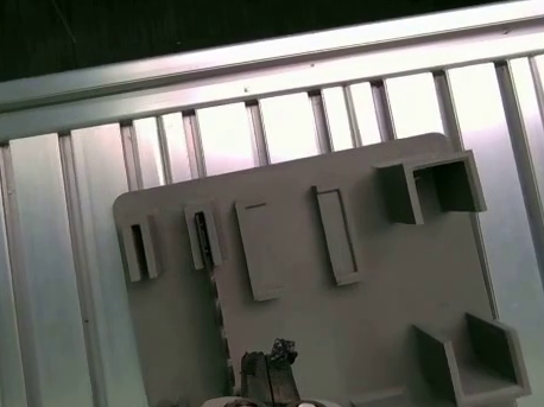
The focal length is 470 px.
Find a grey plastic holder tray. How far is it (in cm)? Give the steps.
Position in the image: (343, 254)
Edges: (139, 347), (484, 280)
Size in pixels = √((484 - 139)² + (347 - 280)²) = 351 px
Physical size ≈ 21.1 cm
Depth = focal length · physical size / size in pixels = 470 · 21.1 / 351 = 28.3 cm
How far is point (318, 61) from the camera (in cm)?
29.6
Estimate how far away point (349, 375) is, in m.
0.277
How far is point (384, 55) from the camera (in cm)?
29.5
